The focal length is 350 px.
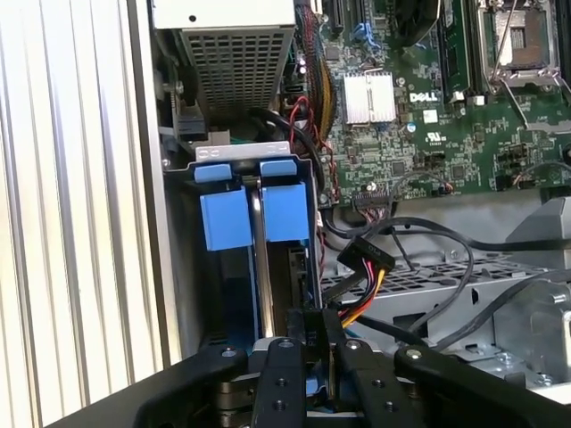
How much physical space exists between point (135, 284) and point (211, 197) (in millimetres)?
194

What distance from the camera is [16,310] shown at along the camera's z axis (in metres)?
0.30

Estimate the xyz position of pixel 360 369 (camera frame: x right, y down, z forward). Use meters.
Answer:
(0.020, 0.042, 0.096)

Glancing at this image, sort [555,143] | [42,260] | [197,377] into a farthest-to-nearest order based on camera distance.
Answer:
[555,143] > [42,260] > [197,377]

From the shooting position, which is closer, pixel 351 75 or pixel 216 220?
pixel 216 220

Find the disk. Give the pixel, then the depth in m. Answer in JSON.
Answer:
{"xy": [287, 214], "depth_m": 0.167}

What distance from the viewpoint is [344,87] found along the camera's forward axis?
303mm

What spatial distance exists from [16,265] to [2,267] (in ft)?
0.04

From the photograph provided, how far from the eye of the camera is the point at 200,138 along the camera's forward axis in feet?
0.61

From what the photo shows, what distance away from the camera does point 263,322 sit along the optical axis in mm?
177

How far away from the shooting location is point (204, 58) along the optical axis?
7.14 inches

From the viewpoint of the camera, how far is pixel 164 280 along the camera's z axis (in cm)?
15.2

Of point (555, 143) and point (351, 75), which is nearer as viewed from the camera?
point (351, 75)

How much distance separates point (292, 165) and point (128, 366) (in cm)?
26.0

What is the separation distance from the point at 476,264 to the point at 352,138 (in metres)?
0.15

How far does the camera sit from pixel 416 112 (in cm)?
31.7

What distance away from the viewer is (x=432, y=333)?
235 mm

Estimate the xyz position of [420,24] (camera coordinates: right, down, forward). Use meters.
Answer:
(0.100, -0.145, 0.261)
